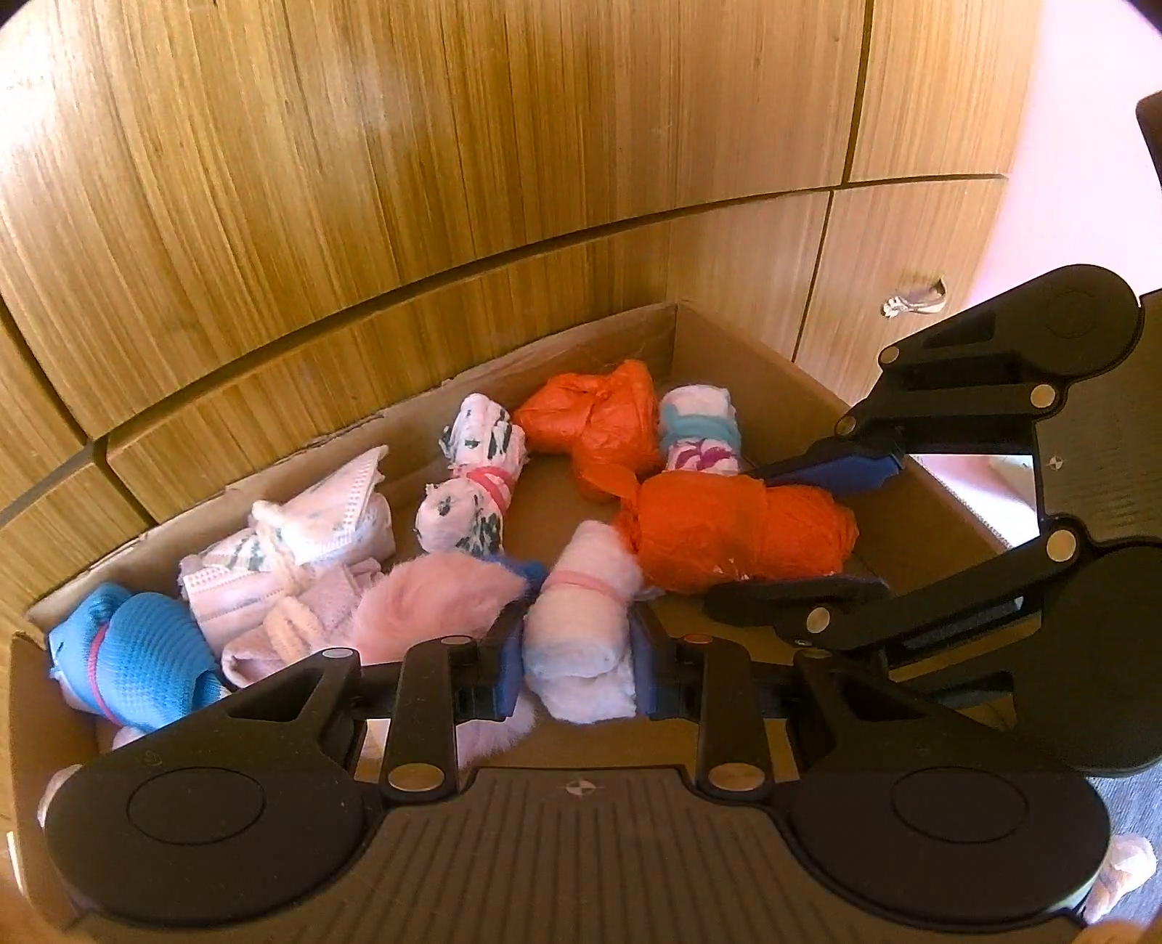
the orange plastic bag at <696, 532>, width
3.2 centimeters
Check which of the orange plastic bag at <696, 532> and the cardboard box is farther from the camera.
the cardboard box
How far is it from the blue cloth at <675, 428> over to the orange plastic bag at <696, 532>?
5.0 centimeters
